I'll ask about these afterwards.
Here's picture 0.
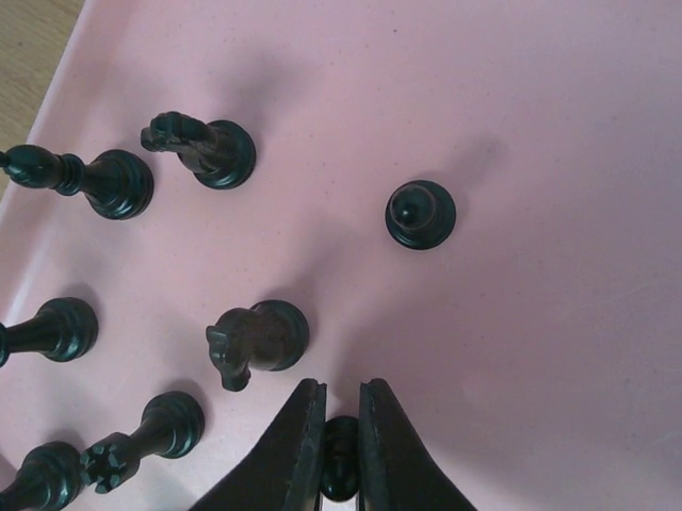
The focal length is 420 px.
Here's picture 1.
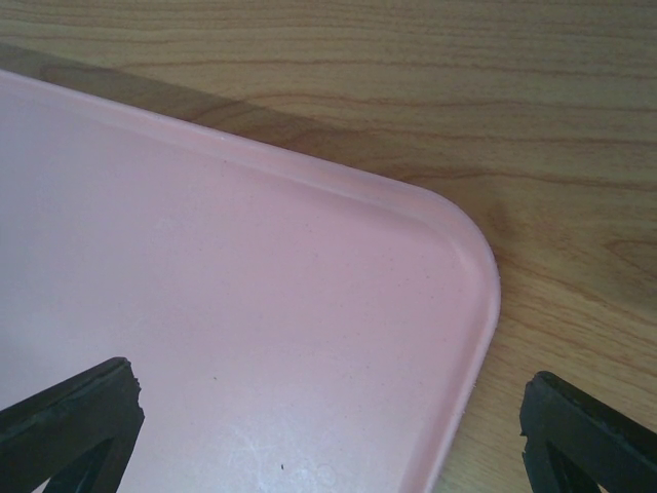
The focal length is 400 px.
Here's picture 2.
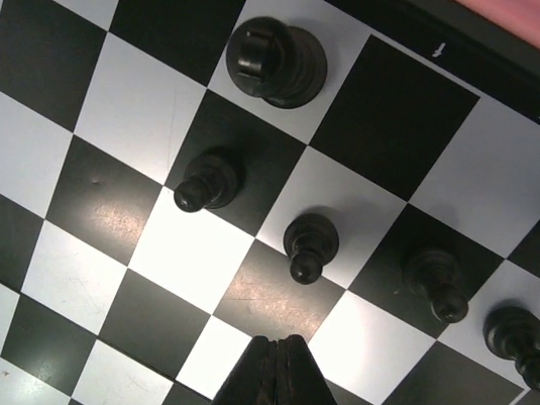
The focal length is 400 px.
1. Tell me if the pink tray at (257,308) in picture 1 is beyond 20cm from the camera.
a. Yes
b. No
b
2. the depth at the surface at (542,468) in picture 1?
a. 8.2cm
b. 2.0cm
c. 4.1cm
a
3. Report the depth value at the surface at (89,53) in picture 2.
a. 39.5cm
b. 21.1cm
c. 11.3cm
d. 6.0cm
c
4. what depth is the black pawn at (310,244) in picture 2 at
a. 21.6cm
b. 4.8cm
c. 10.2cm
c
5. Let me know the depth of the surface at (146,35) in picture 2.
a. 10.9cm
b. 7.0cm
a
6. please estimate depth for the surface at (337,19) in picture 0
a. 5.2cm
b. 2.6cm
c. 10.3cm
c
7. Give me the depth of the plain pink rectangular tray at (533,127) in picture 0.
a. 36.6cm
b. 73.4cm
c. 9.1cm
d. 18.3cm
c
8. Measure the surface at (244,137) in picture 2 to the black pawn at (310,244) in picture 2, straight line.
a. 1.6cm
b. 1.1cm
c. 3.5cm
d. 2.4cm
c
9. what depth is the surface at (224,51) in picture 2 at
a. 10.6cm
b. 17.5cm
a
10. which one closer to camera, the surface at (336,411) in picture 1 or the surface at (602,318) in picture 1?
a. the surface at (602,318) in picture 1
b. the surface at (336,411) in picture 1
a
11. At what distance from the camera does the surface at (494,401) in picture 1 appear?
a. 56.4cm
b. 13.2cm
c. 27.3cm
b
